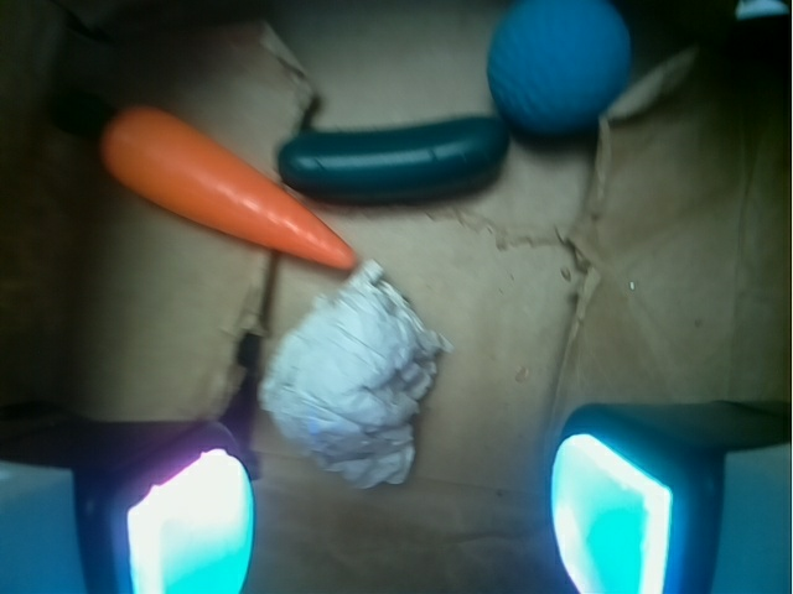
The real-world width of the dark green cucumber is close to 0.022 meters.
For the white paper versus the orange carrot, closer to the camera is the white paper.
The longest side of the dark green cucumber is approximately 0.071 meters.
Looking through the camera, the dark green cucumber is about 0.122 meters away.
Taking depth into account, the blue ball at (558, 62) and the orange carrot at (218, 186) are 0.104 meters apart.
